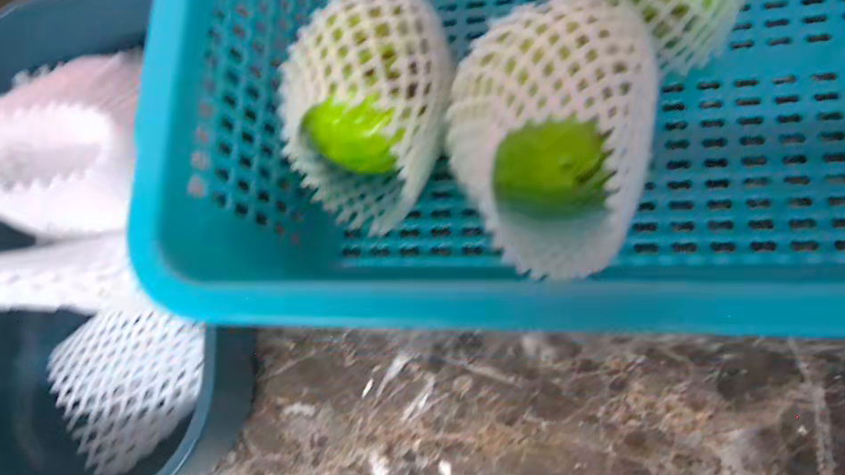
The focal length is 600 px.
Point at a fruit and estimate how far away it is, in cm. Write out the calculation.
Pixel: (553, 159)
Edges: (494, 168), (607, 168)
Apparent size = 607 - 494 = 113 px
Real size ≈ 3.8 cm
Depth = focal length × real size / apparent size = 600 × 3.8 / 113 = 20.2 cm
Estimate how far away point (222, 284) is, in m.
0.20
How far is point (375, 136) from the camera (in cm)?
24.3
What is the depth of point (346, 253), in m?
0.31
